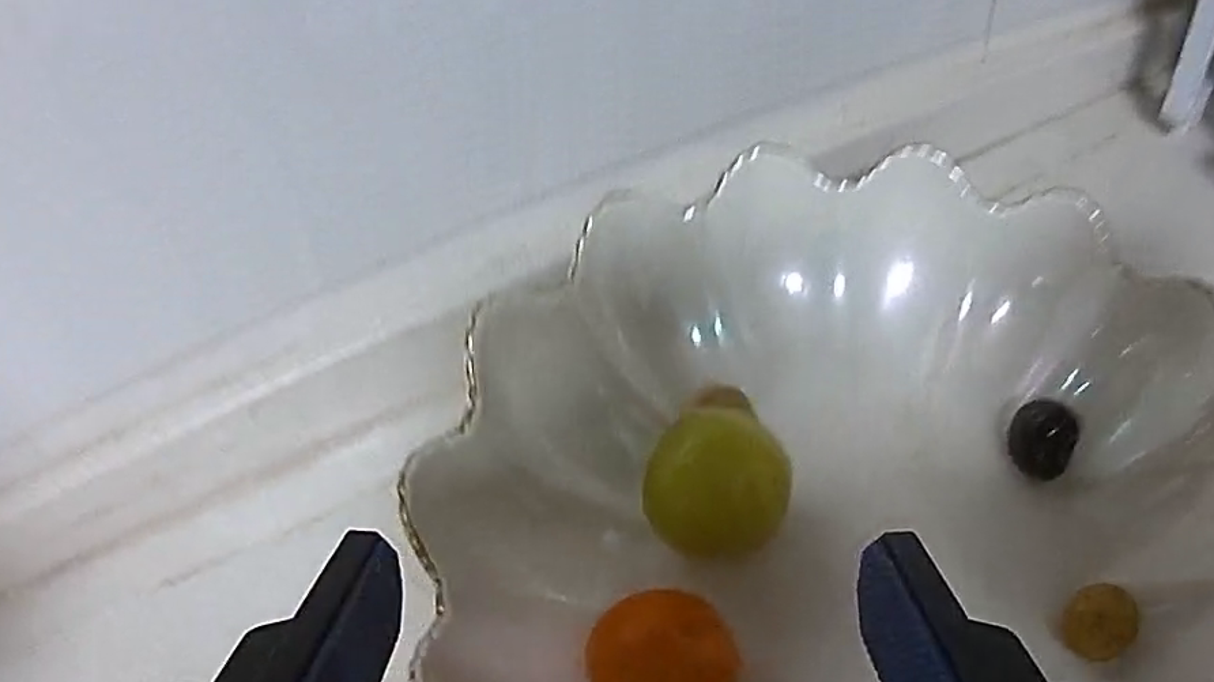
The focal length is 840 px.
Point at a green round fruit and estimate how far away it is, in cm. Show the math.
Location: (717, 488)
Endpoints: (662, 539), (770, 431)
Span in the image = sqrt((770 - 662)**2 + (539 - 431)**2) = 153 px
Actual span ~ 4.7 cm
Distance from the camera = focal length * actual span / span in the image = 840 * 4.7 / 153 = 25.8 cm
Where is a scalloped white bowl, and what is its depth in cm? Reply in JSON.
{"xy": [1171, 331], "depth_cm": 25.5}
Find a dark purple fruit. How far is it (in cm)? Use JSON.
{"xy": [1041, 440], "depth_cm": 26.6}
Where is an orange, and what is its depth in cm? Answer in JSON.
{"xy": [663, 664], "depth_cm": 21.8}
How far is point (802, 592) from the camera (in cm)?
26.3
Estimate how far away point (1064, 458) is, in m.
0.267
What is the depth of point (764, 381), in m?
0.309
